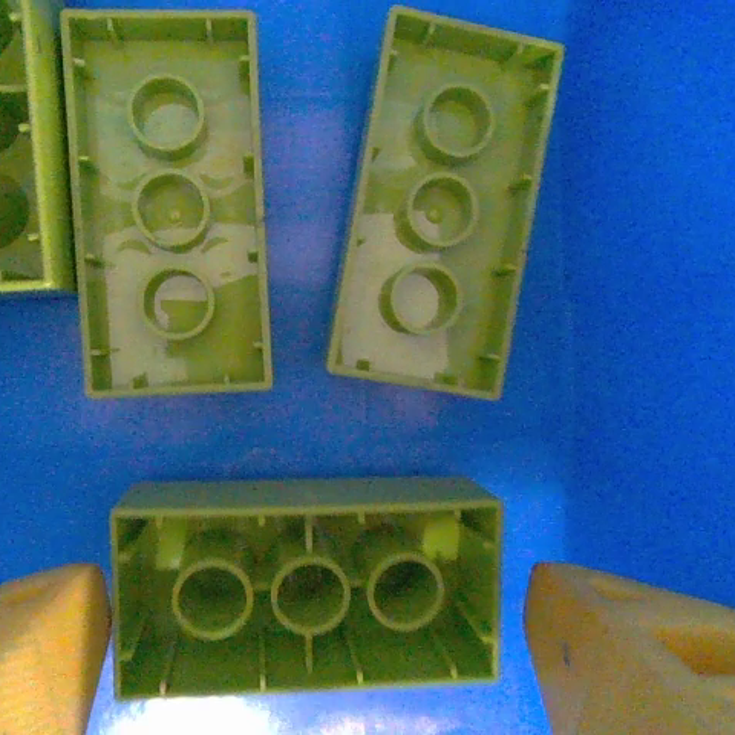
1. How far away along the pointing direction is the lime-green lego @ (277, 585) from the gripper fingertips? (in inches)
Approximately 0.2 in.
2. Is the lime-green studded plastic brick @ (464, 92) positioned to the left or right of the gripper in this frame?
Right.
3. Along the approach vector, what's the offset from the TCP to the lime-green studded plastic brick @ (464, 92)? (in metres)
Approximately 0.049 m.
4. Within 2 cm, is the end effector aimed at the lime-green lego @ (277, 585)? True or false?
True.
